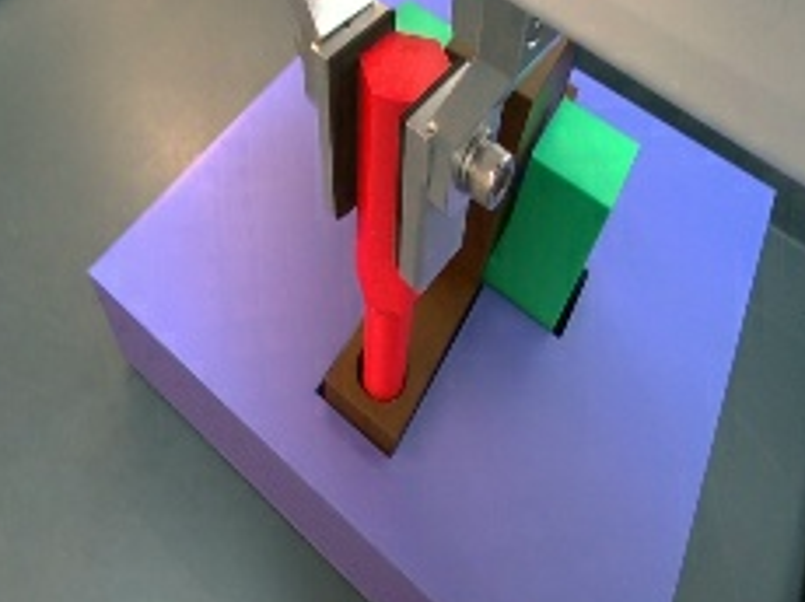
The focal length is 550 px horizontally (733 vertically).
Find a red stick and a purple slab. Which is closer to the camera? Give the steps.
Red stick: pixel (397, 68), depth: about 12.8 cm
Purple slab: pixel (530, 526), depth: about 18.8 cm
Depths: 12.8 < 18.8
Answer: red stick
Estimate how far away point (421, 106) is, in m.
0.119
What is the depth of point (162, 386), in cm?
24.3
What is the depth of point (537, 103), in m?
0.167
